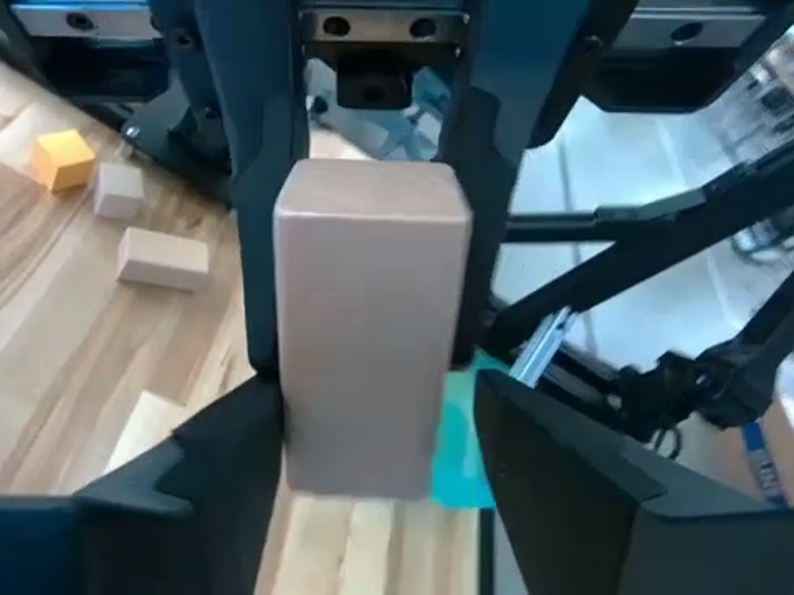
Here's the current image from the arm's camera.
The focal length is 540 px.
Operator: Would the camera flash's light be stronger by the time it reached the plain tan block located at (373, 215) than at the orange block located at (63, 156)?
Robot: yes
Operator: If the orange block located at (63, 156) is to end up where the plain tan block located at (373, 215) is now, must it go right or left in the camera view?
Robot: right
Operator: Would the camera flash's light be stronger by the time it reached the plain tan block located at (373, 215) than at the orange block located at (63, 156)?
Robot: yes
Operator: Would shoving the orange block located at (63, 156) leftward bring it closer to the middle of the picture?
Robot: no
